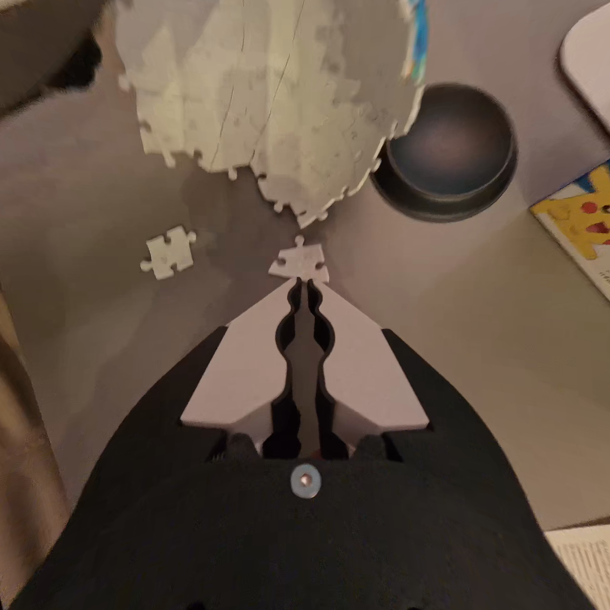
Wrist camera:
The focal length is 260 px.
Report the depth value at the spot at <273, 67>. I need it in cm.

The depth is 15 cm.

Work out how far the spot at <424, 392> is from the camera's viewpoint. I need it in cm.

7 cm.

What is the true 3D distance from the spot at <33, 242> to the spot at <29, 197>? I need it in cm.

Approximately 3 cm.

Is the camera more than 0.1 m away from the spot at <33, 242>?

yep

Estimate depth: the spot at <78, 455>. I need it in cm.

About 17 cm from the camera.

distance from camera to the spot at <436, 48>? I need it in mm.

171 mm.

